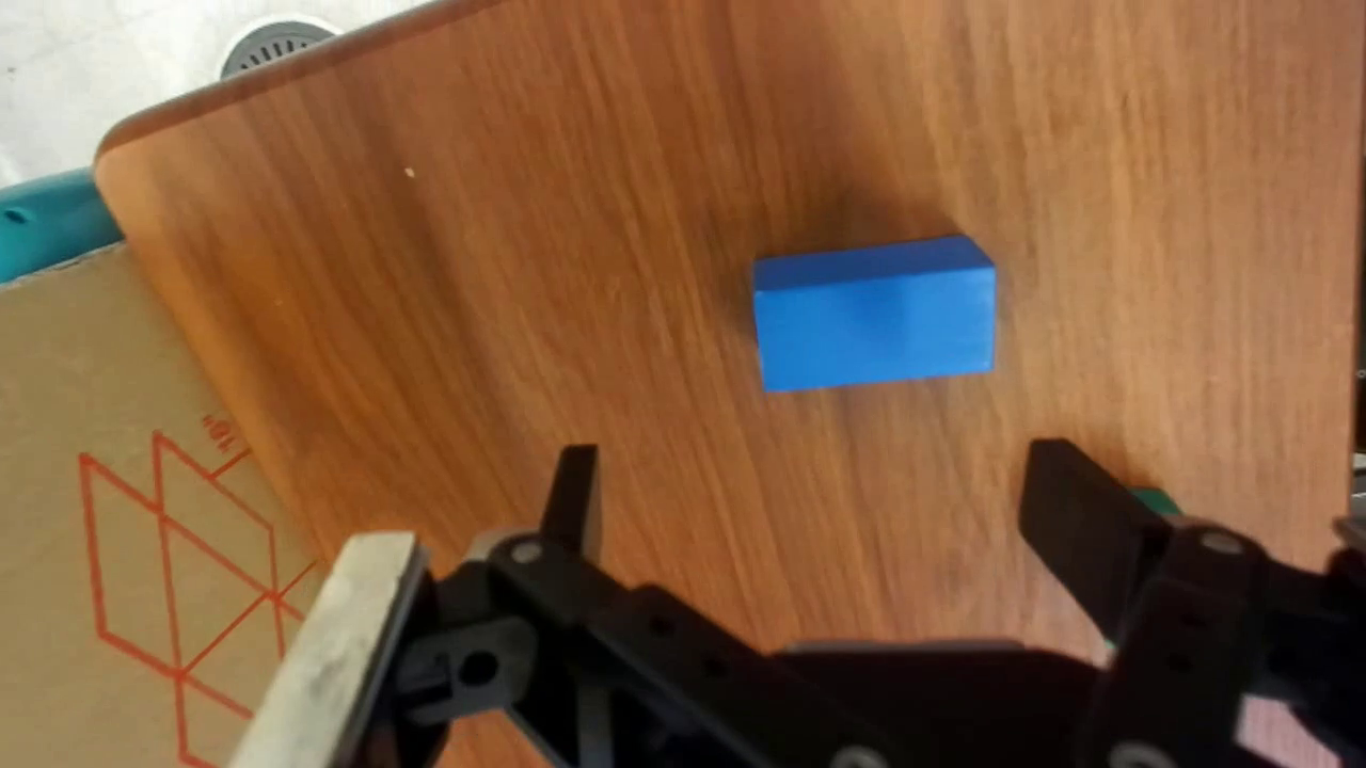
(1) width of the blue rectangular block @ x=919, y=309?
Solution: I'd estimate 3.7 centimetres.
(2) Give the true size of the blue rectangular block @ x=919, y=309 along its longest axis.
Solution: It's 5.8 centimetres long.
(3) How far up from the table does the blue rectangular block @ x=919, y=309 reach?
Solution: It's 3.1 centimetres tall.
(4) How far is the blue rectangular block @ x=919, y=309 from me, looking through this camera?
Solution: Somewhere near 19.4 centimetres.
